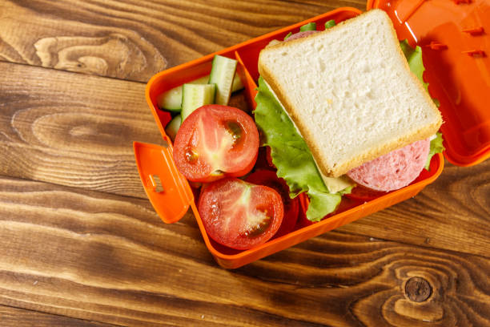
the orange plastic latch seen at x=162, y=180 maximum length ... 66 millimeters
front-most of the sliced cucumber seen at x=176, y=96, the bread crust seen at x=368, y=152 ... the bread crust
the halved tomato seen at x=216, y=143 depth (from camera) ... 481 millimeters
